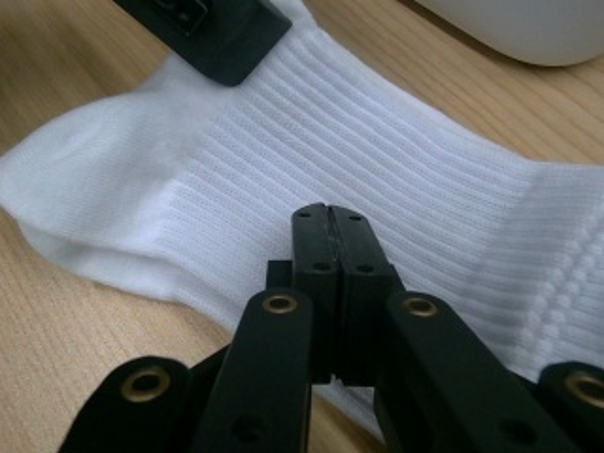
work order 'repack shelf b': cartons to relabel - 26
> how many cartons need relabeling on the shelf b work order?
the work order says 26 cartons need relabeling.
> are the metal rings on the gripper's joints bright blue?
no, they're a brassy gold color.
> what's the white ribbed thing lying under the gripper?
a sock
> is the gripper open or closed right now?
it's closed, with its two fingertips pressed together.
> Estimate how far from the lens the sock seen at (419, 178) is. I need it in mm.
Depth: 114 mm.
